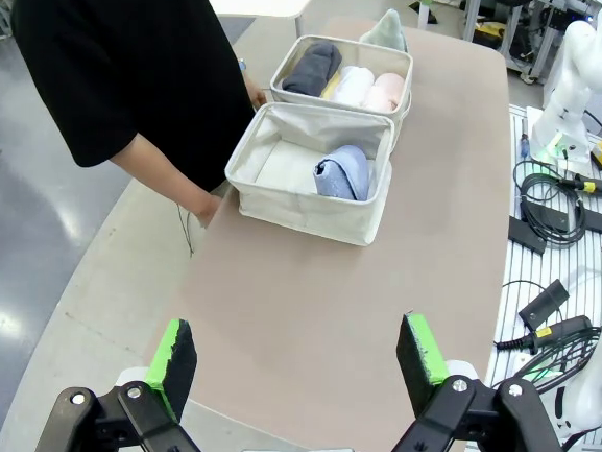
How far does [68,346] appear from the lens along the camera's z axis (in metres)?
1.512

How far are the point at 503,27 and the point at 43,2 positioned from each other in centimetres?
278.5

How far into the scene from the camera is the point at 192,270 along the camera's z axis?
0.708 m

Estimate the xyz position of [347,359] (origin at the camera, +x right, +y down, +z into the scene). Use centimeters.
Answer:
(8.0, 22.5, 60.9)

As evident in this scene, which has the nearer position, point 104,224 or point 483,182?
point 483,182

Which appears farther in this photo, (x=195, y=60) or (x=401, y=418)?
(x=195, y=60)

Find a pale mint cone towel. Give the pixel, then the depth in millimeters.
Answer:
(387, 32), 878 millimeters

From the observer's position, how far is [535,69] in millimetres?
2069

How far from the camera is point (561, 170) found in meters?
0.923

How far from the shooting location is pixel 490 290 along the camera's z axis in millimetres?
647

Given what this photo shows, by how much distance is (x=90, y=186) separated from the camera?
198.5cm

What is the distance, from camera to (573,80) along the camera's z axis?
756 millimetres

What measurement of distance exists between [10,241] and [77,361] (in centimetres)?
98.7

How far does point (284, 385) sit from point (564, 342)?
2.050ft

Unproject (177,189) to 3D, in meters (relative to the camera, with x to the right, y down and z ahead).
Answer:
(-0.252, -0.075, 0.746)

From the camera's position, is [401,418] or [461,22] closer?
[401,418]

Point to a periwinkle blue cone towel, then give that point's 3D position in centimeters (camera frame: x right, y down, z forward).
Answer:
[342,171], at (6.8, -8.8, 60.7)

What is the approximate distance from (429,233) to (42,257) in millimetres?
2008

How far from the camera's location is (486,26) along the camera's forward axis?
217.9cm
